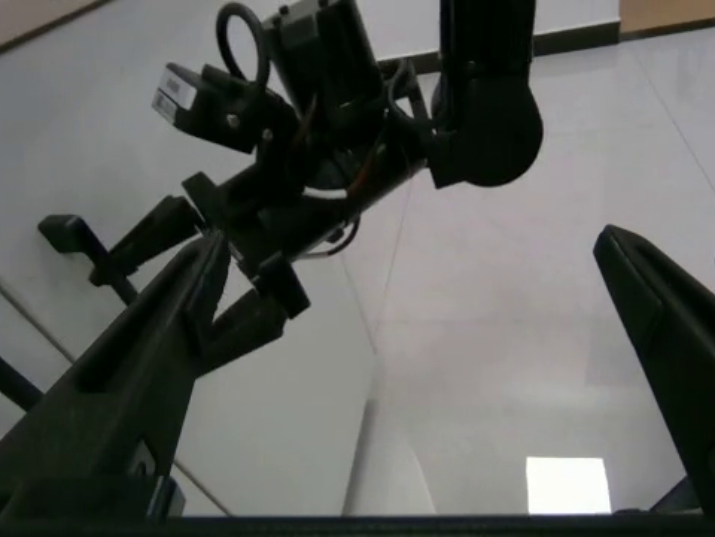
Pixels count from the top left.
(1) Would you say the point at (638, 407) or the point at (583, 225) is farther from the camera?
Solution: The point at (583, 225) is further away.
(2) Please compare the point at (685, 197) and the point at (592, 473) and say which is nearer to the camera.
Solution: The nearer one is the point at (592, 473).
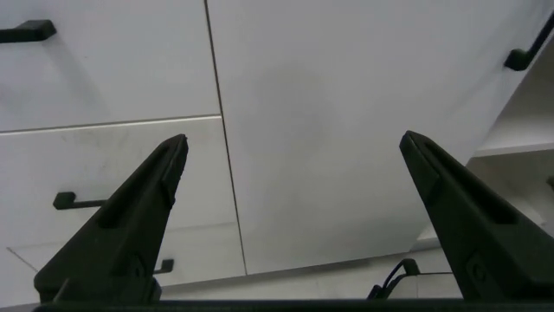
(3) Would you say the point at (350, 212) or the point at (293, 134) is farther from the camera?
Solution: The point at (350, 212) is further away.
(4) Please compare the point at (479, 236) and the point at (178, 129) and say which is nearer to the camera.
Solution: The nearer one is the point at (479, 236).
